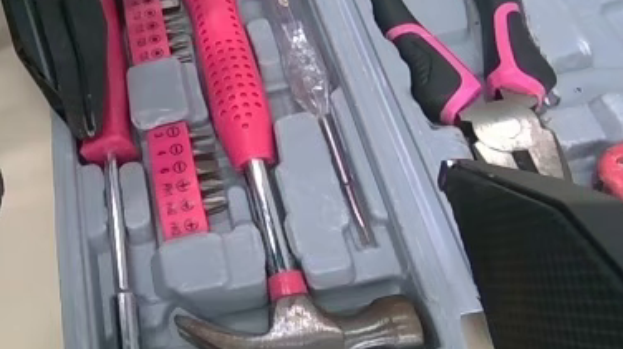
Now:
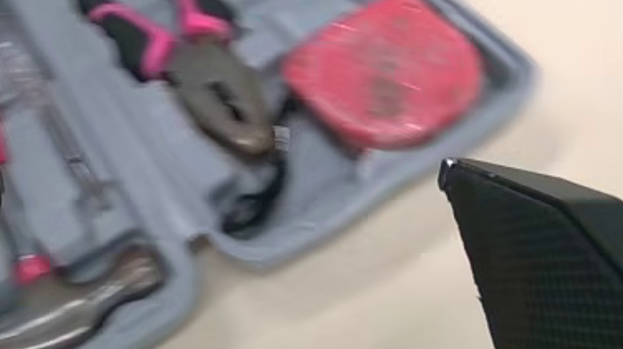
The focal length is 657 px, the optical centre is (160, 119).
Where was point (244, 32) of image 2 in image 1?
[558, 102]
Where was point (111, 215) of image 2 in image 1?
[375, 255]
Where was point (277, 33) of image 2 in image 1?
[599, 117]
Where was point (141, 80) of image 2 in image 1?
[434, 120]
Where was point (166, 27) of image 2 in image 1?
[469, 69]
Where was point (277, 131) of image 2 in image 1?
hidden
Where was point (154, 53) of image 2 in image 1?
[456, 97]
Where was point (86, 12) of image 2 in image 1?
[382, 25]
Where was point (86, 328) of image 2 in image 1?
out of view
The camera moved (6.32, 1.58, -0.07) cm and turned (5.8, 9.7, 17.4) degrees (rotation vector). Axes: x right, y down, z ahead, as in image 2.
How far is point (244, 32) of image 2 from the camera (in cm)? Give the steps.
Match in image 1: (558, 102)
Lens distortion: small
Without the rotation = (558, 102) rotated by (-5.8, -9.7, -17.4) degrees = (407, 74)
Shift in x = 407 − 244 = 163 px
Pixels from centre = 407 − 160 = 247 px
Depth = (focal length × move right − pixels from centre × move ahead) ÷ shift = (657 × 6.32 − 247 × (-0.07)) ÷ 163 = (4152.24 − (-17.29)) ÷ 163 = 4169.53 ÷ 163 = 25.6 cm
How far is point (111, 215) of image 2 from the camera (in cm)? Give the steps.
Match in image 1: (375, 255)
Lens distortion: small
Without the rotation = (375, 255) rotated by (-5.8, -9.7, -17.4) degrees = (301, 264)
Shift in x = 301 − 111 = 190 px
Pixels from centre = 301 − 160 = 141 px
Depth = (focal length × move right − pixels from centre × move ahead) ÷ shift = (657 × 6.32 − 141 × (-0.07)) ÷ 190 = (4152.24 − (-9.87)) ÷ 190 = 4162.11 ÷ 190 = 21.9 cm
